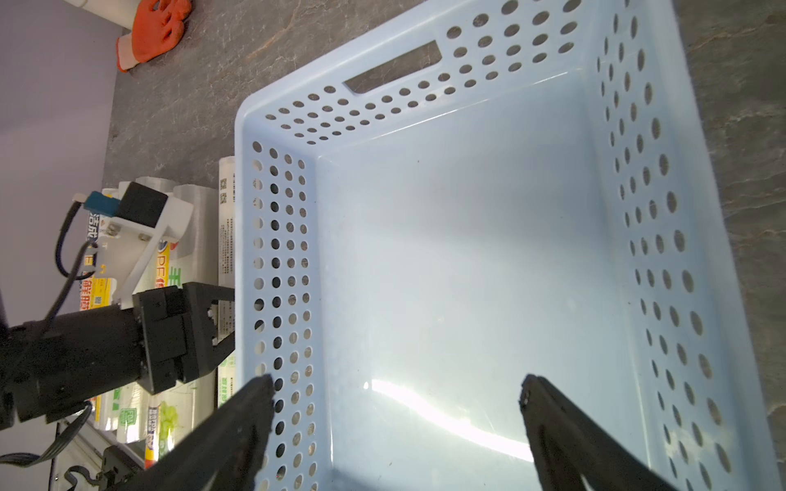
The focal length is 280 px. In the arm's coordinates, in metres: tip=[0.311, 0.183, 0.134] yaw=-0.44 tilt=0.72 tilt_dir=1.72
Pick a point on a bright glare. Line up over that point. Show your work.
Bright glare: pixel (489, 440)
Where the gripper would land: (465, 332)
Gap right in the image ≈ 0.014 m
Gap up in the image ≈ -0.067 m
Image right, in the arm's axes = (cos(yaw), sin(yaw)) = (cos(-0.44), sin(-0.44)) = (0.905, -0.426)
Image up, in the arm's axes = (-sin(yaw), cos(yaw)) = (0.426, 0.905)
Move = gap right × image right + gap up × image up = 0.014 × (0.905, -0.426) + (-0.067) × (0.426, 0.905) = (-0.016, -0.067) m
Target = tip + move = (0.311, 0.183) + (-0.016, -0.067) = (0.295, 0.116) m
Length of the move = √((-0.016)² + (-0.067)²) = 0.069 m
Lined up before the move (within 0.02 m)? 0.069 ≥ 0.02, so no
